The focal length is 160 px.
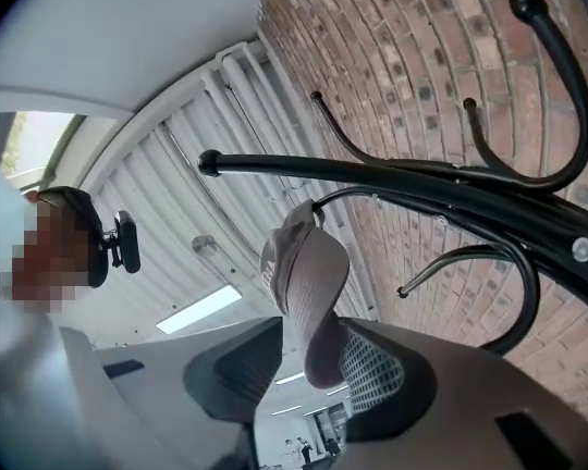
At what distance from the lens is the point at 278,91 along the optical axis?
2.984 ft

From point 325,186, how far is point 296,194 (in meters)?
0.235

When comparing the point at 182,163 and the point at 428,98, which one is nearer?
the point at 428,98

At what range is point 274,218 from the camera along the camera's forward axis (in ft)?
5.470

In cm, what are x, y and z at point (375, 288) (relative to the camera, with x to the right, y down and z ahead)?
(93.9, 63.6, 174.2)

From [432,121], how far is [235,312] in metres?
2.544

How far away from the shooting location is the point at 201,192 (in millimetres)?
1440

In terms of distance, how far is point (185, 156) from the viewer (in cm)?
126.9

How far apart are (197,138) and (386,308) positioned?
2605 mm

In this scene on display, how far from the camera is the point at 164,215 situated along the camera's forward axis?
4.750ft

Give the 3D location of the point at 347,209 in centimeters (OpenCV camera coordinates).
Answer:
(44.7, -21.4, 132.1)

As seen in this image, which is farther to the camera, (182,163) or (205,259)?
(205,259)

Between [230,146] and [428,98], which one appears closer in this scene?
[428,98]

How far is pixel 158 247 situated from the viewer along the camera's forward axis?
155.3 centimetres

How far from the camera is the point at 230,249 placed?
1.726 meters

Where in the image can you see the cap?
(309, 287)

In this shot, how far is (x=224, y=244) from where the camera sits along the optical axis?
1.691m

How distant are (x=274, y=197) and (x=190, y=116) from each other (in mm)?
1062
